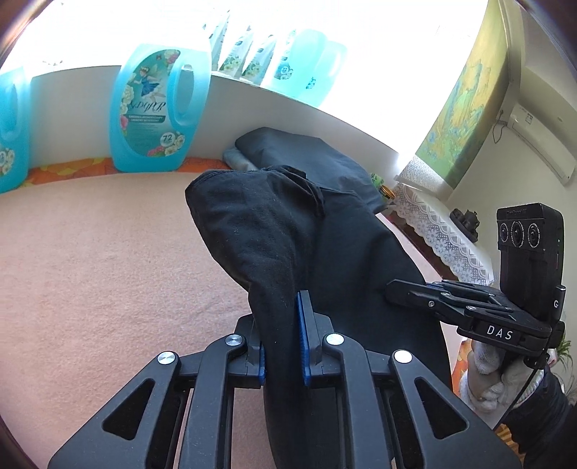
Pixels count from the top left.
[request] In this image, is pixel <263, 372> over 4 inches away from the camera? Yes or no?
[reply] No
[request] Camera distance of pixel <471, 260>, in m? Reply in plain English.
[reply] Along the camera's viewing axis, pixel <471, 260> is 0.696 meters out.
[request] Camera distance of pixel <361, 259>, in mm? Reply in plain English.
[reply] From the viewpoint of this photo, pixel <361, 259> is 166 millimeters away.
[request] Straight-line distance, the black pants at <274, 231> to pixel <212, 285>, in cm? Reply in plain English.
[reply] A string stretched from the black pants at <274, 231> to pixel <212, 285> would measure 13.3 centimeters.
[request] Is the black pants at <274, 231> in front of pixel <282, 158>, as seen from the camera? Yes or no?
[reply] Yes
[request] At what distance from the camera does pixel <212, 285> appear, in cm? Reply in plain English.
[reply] The camera sees pixel <212, 285> at a depth of 21.4 centimeters.
